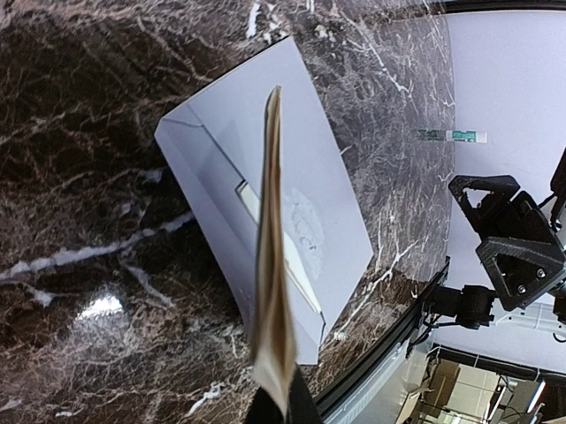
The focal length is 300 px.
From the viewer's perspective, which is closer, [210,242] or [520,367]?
[210,242]

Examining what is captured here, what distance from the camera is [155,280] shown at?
0.432 ft

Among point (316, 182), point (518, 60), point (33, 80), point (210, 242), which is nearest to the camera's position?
point (33, 80)

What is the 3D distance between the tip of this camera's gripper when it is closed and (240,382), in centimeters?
11.1

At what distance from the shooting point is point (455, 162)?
717mm

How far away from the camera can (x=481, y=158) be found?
26.26 inches

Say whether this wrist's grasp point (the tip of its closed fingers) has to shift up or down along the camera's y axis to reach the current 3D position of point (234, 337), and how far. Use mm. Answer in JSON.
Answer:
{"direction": "down", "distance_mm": 22}

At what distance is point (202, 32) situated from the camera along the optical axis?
0.131 meters

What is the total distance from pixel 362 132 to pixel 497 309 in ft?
1.589

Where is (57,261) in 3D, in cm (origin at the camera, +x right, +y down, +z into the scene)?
(-8.6, 1.9, 9.7)

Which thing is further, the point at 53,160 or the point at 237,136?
the point at 237,136

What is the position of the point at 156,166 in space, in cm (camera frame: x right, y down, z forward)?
(-5.2, -2.1, 12.6)

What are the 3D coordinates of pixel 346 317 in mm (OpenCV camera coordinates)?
(70, 103, 284)

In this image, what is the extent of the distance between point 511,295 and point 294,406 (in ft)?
0.710

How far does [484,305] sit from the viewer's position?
0.484 m

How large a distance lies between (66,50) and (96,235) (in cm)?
7.6

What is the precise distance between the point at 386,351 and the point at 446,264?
0.421m

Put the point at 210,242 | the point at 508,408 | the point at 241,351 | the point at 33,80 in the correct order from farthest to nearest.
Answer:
the point at 508,408 → the point at 241,351 → the point at 210,242 → the point at 33,80

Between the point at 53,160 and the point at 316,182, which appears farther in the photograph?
the point at 316,182

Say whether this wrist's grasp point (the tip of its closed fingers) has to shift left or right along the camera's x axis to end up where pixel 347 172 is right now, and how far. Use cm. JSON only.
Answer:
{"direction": "right", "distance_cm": 5.7}

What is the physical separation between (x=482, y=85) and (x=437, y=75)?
0.300 m

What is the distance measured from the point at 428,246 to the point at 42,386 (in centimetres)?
57.0

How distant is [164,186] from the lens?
0.428ft

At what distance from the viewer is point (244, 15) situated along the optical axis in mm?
148

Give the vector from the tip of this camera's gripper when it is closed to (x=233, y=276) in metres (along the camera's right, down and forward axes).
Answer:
(-0.026, -0.019, 0.071)

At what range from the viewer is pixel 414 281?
1.532ft

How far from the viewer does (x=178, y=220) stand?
0.138m
